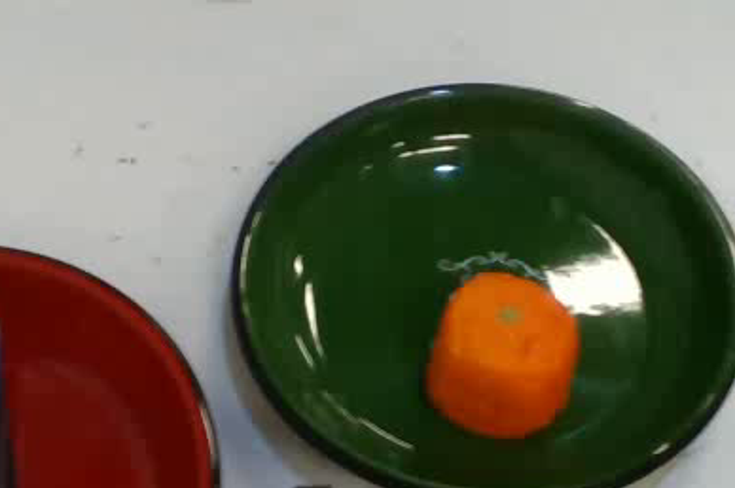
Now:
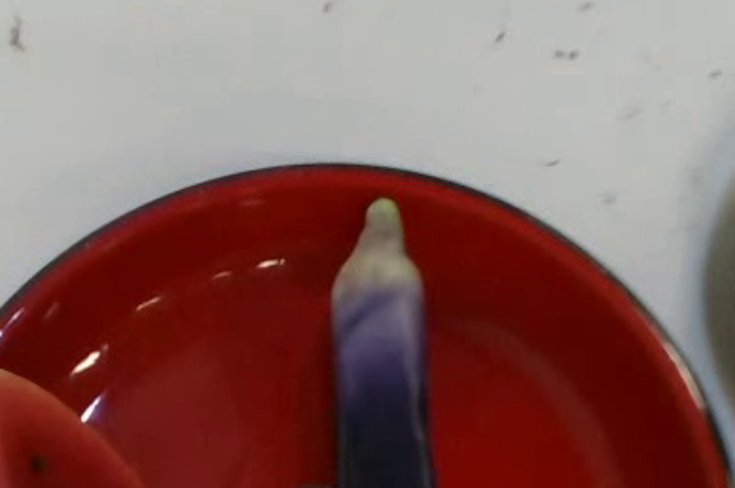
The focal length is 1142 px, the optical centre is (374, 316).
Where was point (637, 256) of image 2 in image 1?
[175, 298]
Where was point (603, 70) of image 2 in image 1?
[154, 170]
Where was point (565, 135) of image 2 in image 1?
[125, 217]
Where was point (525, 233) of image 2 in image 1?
[73, 283]
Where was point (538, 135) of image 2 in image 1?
[105, 219]
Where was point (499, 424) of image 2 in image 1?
[65, 425]
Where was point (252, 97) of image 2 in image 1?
out of view
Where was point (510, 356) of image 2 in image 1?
[74, 376]
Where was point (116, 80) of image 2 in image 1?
out of view
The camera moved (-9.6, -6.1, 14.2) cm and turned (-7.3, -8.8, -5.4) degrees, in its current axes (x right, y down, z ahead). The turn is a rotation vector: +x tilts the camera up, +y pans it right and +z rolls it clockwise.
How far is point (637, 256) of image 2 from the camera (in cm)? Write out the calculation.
In image 1: (175, 298)
Lens distortion: small
With the camera's turn undone = (175, 298) rotated by (7.3, 8.8, 5.4) degrees = (361, 142)
Disparity in x = 361 - 637 = -276 px
Pixels from centre = 361 - 374 = -13 px
Depth = (focal length * move right - pixels from centre * move ahead) / disparity = (1142 * (-9.6) - (-13) * 14.2) / (-276) = (-10963.2 - (-184.6)) / (-276) = -10778.6 / (-276) = 39.1 cm
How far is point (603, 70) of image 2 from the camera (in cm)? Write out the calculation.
In image 1: (154, 170)
Lens distortion: small
With the camera's turn undone = (154, 170) rotated by (7.3, 8.8, 5.4) degrees = (350, 10)
Disparity in x = 350 - 603 = -253 px
Pixels from centre = 350 - 374 = -24 px
Depth = (focal length * move right - pixels from centre * move ahead) / disparity = (1142 * (-9.6) - (-24) * 14.2) / (-253) = (-10963.2 - (-340.8)) / (-253) = -10622.4 / (-253) = 42.0 cm
